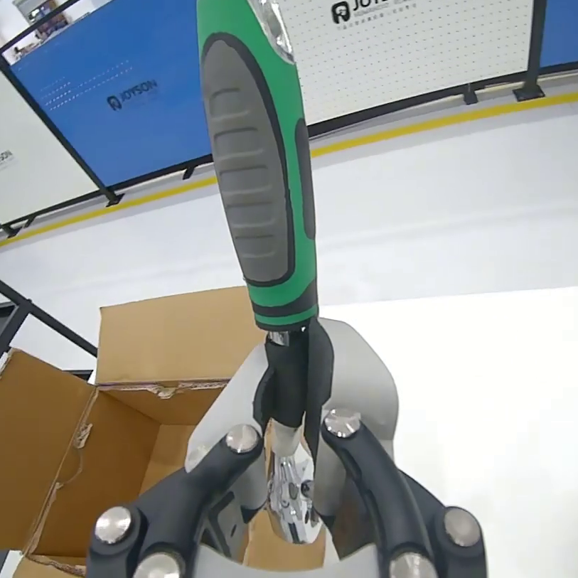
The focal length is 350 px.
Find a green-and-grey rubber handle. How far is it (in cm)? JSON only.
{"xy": [250, 80], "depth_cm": 7.5}
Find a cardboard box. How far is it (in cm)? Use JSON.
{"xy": [54, 448], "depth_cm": 45.7}
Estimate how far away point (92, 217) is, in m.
2.684
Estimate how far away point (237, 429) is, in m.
0.085
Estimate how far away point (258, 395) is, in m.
0.098
